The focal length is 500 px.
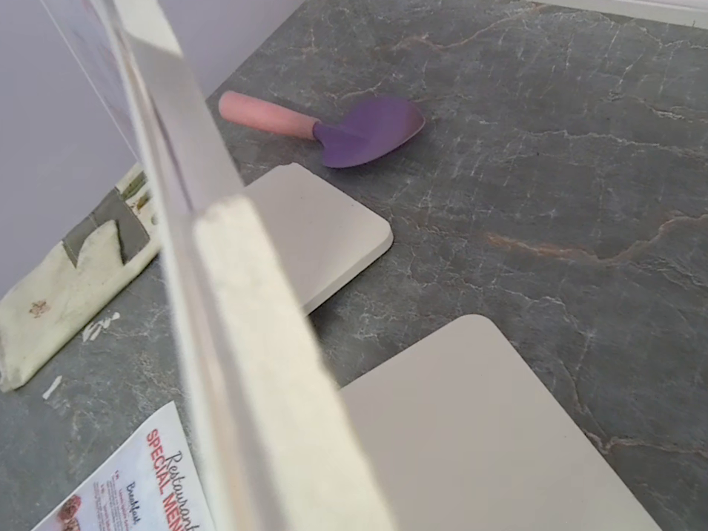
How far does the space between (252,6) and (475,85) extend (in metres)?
0.35

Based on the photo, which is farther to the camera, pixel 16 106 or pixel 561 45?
pixel 16 106

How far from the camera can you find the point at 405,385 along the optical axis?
0.27 m

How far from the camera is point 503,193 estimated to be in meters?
0.31

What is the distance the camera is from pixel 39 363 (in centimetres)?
45.0

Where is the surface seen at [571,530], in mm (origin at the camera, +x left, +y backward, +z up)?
(-93, -197, -105)

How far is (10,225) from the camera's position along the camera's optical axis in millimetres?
561

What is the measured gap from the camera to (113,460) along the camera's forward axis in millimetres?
353

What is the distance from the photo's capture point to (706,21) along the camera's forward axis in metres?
0.31

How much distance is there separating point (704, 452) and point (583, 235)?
121mm

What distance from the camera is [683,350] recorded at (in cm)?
21.3

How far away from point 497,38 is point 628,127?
0.488 feet

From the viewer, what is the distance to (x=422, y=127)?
0.39 metres

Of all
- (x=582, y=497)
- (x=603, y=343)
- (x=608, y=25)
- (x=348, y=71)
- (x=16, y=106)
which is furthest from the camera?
(x=16, y=106)

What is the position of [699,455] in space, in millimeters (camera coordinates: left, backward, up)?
(-146, -189, -75)

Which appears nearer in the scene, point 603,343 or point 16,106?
point 603,343

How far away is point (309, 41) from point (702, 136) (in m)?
0.40

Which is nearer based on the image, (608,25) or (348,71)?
(608,25)

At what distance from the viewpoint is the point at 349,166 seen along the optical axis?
1.271 ft

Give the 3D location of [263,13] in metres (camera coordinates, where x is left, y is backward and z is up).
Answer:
(0.101, -0.628, 0.278)

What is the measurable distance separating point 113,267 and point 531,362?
0.37 meters

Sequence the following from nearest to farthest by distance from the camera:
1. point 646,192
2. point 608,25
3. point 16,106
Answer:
point 646,192 → point 608,25 → point 16,106

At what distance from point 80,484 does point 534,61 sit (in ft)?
1.39
